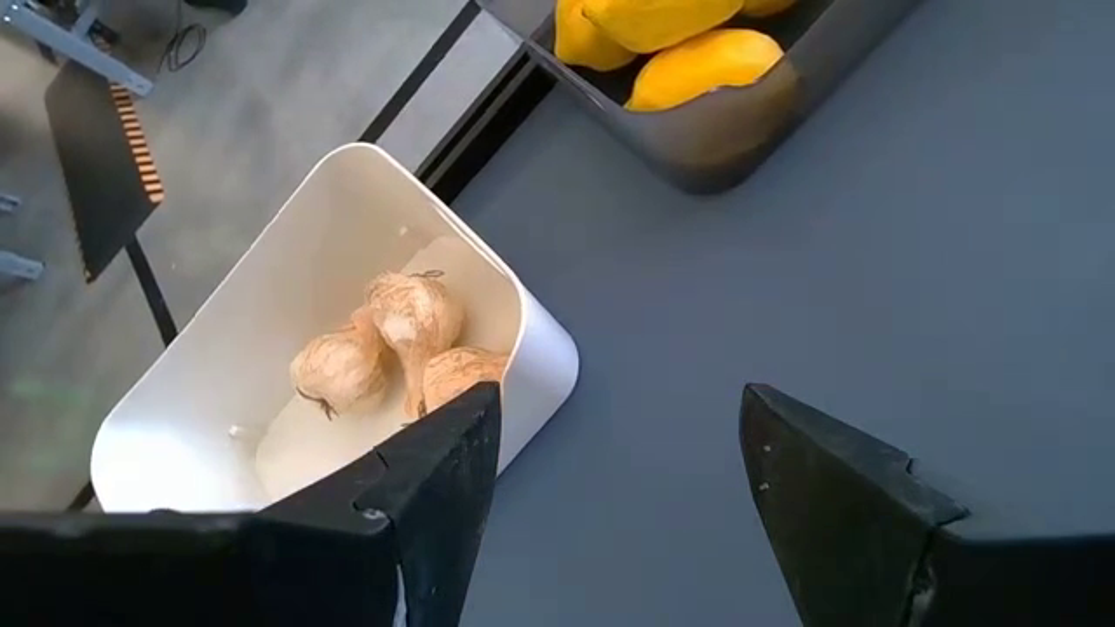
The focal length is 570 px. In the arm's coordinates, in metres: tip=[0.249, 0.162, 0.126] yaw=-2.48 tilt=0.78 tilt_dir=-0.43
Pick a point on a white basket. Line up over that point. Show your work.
White basket: pixel (215, 443)
Where the gripper would land: (732, 467)
Offset right in the image ≈ -0.264 m
Offset up in the image ≈ 0.019 m
Image right, in the arm's axes = (cos(yaw), sin(yaw)) = (cos(-2.48), sin(-2.48)) = (-0.789, -0.614)
Image up, in the arm's axes = (-sin(yaw), cos(yaw)) = (0.614, -0.789)
Move = offset right × image right + offset up × image up = -0.264 × (-0.789, -0.614) + 0.019 × (0.614, -0.789) = (0.220, 0.147) m
Goal = tip + move = (0.249, 0.162) + (0.220, 0.147) = (0.469, 0.309) m
Distance to move = √(0.220² + 0.147²) = 0.265 m
Lined up already (within 0.02 m)? 0.265 ≥ 0.02, so no
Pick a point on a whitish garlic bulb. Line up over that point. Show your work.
Whitish garlic bulb: pixel (415, 312)
Where the gripper would land: (732, 467)
Offset right in the image ≈ -0.130 m
Offset up in the image ≈ 0.072 m
Image right, in the arm's axes = (cos(yaw), sin(yaw)) = (cos(-2.48), sin(-2.48)) = (-0.789, -0.614)
Image up, in the arm's axes = (-sin(yaw), cos(yaw)) = (0.614, -0.789)
Move = offset right × image right + offset up × image up = -0.130 × (-0.789, -0.614) + 0.072 × (0.614, -0.789) = (0.147, 0.023) m
Goal = tip + move = (0.249, 0.162) + (0.147, 0.023) = (0.396, 0.185) m
Distance to move = √(0.147² + 0.023²) = 0.149 m
Lined up already (within 0.02 m)? 0.149 ≥ 0.02, so no
